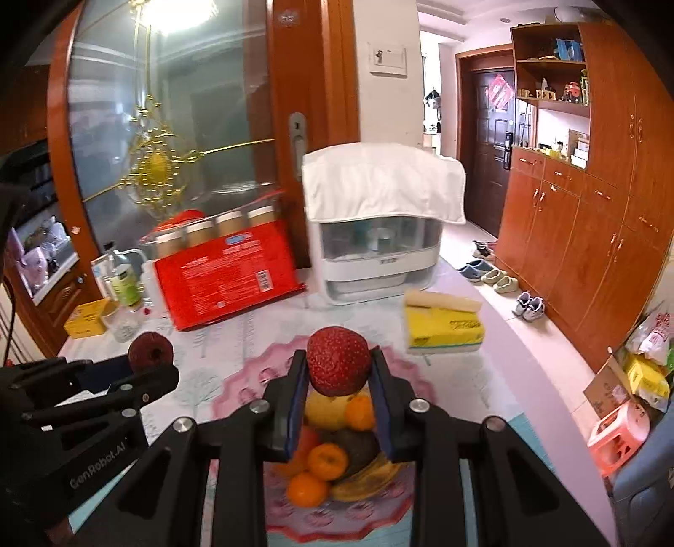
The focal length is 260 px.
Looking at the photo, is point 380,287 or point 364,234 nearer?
point 364,234

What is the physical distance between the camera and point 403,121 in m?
0.49

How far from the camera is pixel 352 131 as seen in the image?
0.49m

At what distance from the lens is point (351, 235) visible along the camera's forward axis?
44.0 cm

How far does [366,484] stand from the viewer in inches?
7.97

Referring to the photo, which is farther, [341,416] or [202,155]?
[202,155]

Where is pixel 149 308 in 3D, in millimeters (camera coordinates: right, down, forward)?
(-493, 49, 541)

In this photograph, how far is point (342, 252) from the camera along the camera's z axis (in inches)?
17.62

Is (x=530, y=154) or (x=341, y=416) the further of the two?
(x=530, y=154)

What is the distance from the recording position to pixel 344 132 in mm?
487

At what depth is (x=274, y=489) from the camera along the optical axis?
0.719 feet

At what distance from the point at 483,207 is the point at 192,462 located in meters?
3.22

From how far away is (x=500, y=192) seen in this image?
2216 millimetres

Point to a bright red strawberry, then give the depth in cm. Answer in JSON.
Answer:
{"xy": [337, 362], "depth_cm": 10.6}

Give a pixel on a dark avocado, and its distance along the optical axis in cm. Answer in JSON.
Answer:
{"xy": [358, 448], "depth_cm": 24.2}

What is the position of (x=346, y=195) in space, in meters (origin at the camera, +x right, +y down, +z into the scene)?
(0.013, -0.145, 0.377)

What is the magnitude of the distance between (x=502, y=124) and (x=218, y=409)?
306.4 centimetres

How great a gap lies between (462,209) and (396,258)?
162 millimetres

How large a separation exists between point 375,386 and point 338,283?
399 mm
